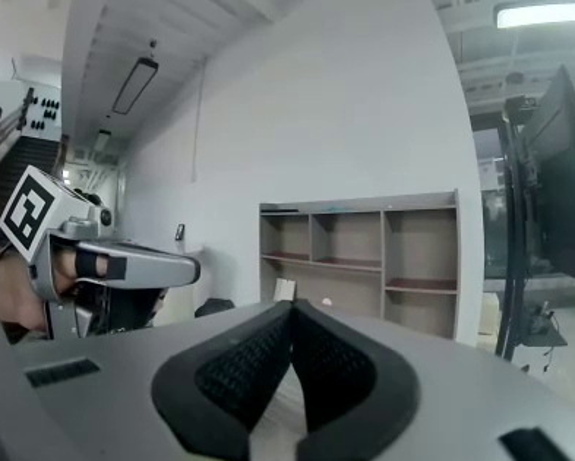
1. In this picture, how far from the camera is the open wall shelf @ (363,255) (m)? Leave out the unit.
0.948
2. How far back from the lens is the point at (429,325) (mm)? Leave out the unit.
774
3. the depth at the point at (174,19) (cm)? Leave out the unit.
129.8
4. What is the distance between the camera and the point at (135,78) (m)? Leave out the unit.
1.577
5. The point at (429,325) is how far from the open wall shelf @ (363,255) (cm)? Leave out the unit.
40.1
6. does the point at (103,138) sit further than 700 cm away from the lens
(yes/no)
no
